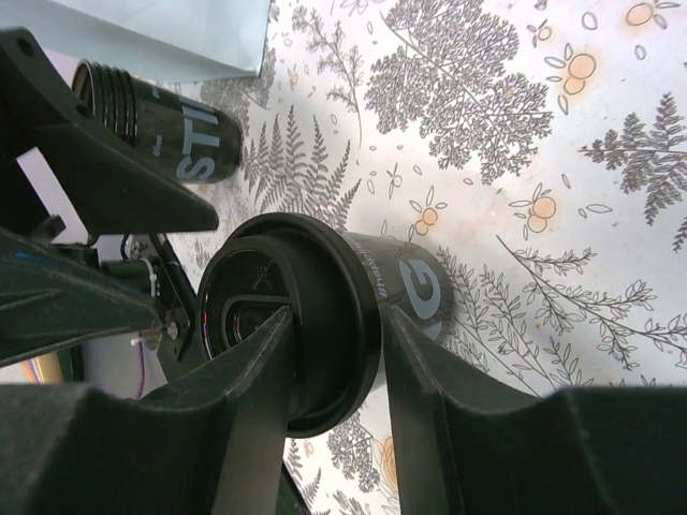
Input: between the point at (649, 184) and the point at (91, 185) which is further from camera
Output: The point at (91, 185).
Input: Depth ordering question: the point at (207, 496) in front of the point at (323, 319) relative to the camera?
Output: Yes.
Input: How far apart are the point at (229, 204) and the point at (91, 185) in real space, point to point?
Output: 18.4 centimeters.
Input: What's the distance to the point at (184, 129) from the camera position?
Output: 32.3 centimeters.
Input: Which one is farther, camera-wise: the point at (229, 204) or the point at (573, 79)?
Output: The point at (229, 204).
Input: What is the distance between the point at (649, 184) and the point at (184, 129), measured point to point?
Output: 29.9 centimeters.
